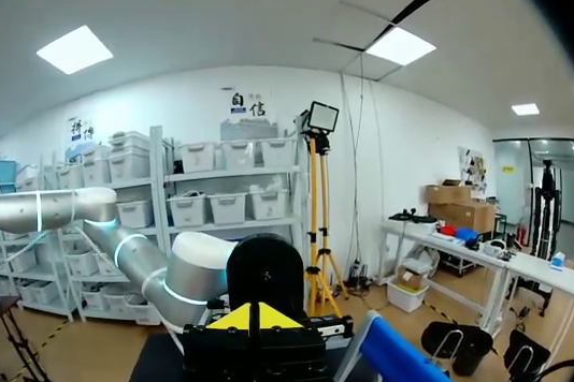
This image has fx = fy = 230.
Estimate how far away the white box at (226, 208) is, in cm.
175.4
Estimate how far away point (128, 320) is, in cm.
191.3
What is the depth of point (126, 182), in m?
1.627
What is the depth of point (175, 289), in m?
0.324
